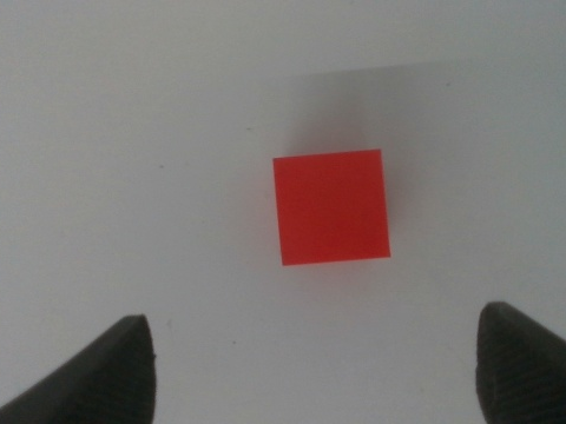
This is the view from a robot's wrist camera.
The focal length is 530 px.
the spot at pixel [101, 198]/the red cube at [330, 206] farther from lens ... the spot at pixel [101, 198]
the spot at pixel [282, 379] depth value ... 28.8 centimeters
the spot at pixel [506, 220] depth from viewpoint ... 28.3 centimeters
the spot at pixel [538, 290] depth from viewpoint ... 28.0 centimeters
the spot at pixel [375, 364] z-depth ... 28.5 centimeters
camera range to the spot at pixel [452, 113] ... 28.6 centimeters
